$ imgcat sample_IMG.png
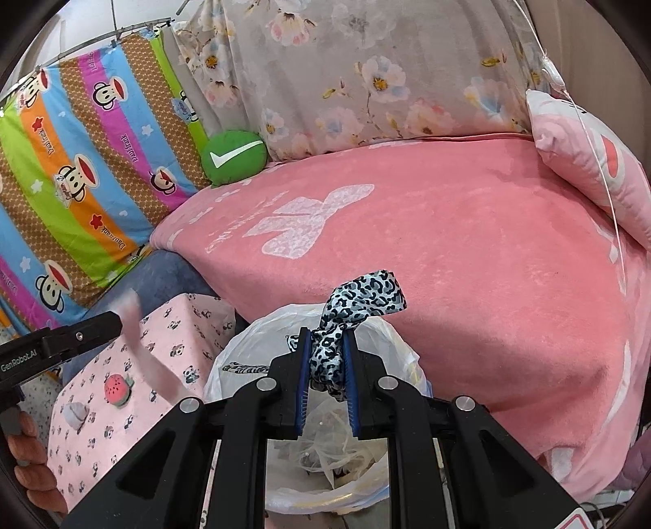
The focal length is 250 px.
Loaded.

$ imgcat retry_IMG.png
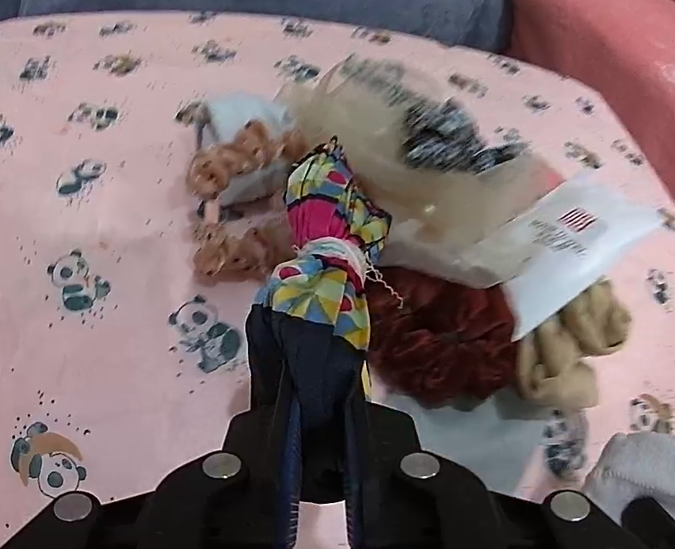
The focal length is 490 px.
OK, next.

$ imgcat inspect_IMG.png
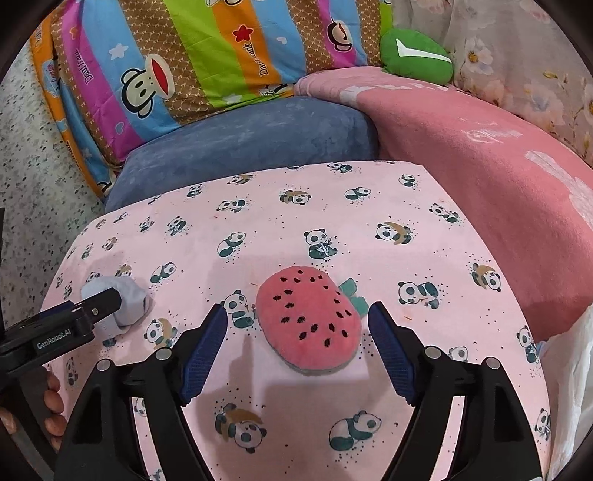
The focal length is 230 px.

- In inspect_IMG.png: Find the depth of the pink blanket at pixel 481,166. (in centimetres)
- The depth is 26.3 centimetres.
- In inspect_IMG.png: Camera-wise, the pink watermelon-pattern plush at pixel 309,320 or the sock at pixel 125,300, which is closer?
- I'd say the pink watermelon-pattern plush.
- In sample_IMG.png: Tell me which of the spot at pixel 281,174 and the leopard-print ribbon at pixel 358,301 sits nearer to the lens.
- The leopard-print ribbon at pixel 358,301, I think.
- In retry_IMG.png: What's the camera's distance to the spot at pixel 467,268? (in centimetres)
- I'd say 20.2 centimetres.
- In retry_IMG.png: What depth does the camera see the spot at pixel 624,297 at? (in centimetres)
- Roughly 28.2 centimetres from the viewpoint.
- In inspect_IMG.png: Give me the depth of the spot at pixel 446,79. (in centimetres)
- I'd estimate 66.2 centimetres.
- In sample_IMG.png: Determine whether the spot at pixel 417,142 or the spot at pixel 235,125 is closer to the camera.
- It looks like the spot at pixel 417,142 is nearer.
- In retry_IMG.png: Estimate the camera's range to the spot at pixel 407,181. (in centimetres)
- Somewhere near 21.1 centimetres.
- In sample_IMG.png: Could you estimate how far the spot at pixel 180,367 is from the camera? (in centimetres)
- Estimated at 34.3 centimetres.
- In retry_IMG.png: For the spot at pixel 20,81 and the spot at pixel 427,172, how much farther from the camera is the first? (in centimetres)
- That's about 9.4 centimetres.
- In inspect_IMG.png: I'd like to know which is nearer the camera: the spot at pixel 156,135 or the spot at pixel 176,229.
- The spot at pixel 176,229, I think.
